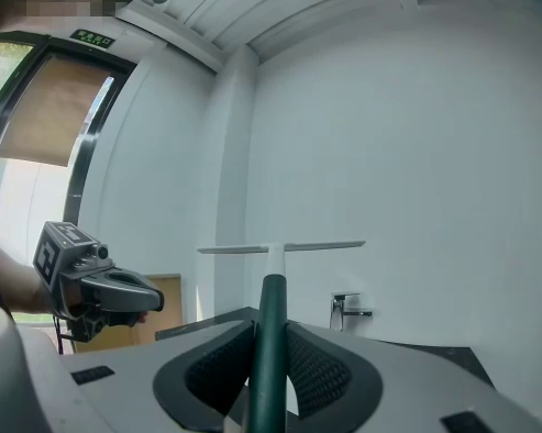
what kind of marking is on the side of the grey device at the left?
it has a blocky black and white square marker on it.

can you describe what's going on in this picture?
a gripper is holding a squeegee-like tool by its green handle, pointing toward a plain white wall. on the left, someone's hand is holding another grey gripper device, with a window and a partly lowered tan shade behind it. there's a faucet by the wall and a small green sign up near the ceiling.

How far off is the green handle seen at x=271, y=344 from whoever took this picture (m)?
0.085 meters

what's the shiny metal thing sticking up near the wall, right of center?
it's a chrome faucet.

